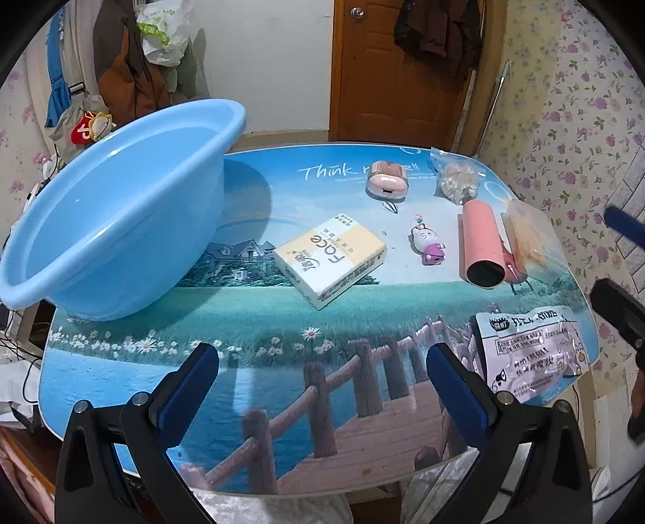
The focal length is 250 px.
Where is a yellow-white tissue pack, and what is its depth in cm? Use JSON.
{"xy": [327, 259], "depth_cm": 15.9}
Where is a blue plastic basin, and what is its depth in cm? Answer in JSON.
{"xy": [126, 219], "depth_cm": 7.6}
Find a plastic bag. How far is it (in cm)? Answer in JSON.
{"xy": [460, 173], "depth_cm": 24.2}
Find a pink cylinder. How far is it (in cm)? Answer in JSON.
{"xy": [482, 242], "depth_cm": 16.8}
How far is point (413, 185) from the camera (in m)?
0.261
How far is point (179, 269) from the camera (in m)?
0.150
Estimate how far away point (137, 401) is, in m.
0.057
